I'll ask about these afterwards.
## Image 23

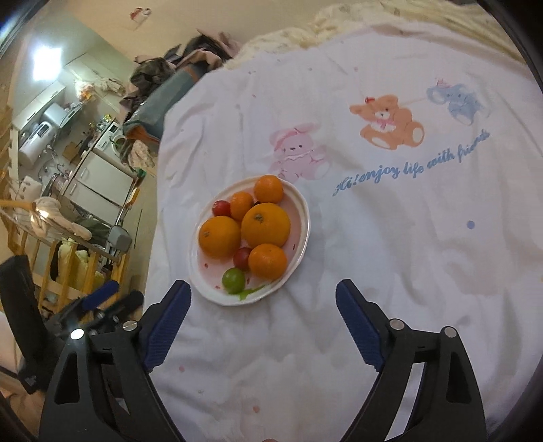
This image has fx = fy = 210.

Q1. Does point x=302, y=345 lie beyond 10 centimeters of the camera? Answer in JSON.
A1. {"value": true}

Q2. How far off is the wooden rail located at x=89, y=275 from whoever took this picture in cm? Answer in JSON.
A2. {"value_cm": 114.2}

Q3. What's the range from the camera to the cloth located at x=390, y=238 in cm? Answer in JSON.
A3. {"value_cm": 19.5}

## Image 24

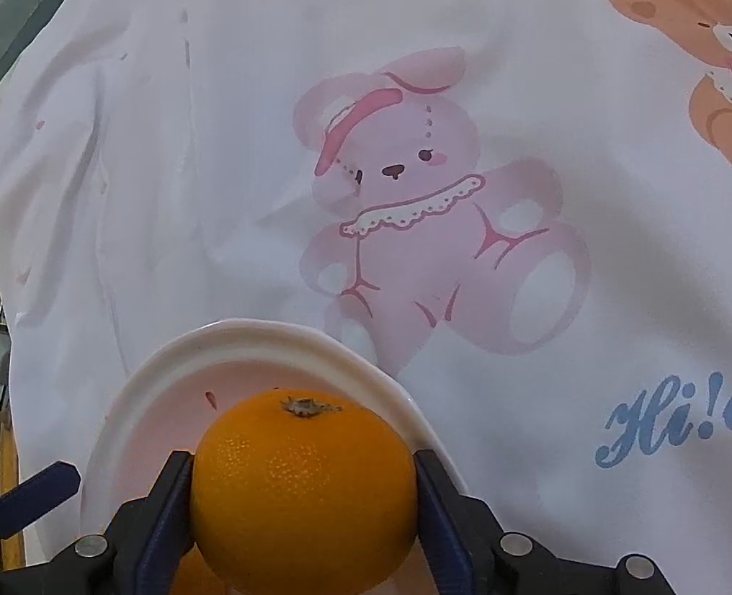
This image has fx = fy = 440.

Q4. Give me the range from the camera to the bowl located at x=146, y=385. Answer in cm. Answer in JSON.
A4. {"value_cm": 18.0}

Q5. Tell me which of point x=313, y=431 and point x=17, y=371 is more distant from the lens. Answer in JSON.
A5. {"value": "point x=17, y=371"}

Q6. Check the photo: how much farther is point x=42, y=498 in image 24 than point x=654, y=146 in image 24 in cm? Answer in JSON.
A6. {"value_cm": 3.1}

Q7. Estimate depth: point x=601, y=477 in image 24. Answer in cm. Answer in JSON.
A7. {"value_cm": 10.5}

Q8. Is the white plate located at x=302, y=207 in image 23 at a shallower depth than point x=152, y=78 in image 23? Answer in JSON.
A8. {"value": true}

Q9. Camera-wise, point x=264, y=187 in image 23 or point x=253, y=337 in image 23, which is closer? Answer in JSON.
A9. {"value": "point x=253, y=337 in image 23"}

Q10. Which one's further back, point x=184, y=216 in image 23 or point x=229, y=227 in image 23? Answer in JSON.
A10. {"value": "point x=184, y=216 in image 23"}

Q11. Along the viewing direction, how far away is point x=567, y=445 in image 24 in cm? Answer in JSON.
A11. {"value_cm": 11.3}

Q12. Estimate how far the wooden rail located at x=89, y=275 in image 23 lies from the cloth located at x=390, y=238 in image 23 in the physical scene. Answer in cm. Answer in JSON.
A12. {"value_cm": 176.5}

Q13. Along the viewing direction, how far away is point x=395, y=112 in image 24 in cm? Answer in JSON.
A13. {"value_cm": 17.8}

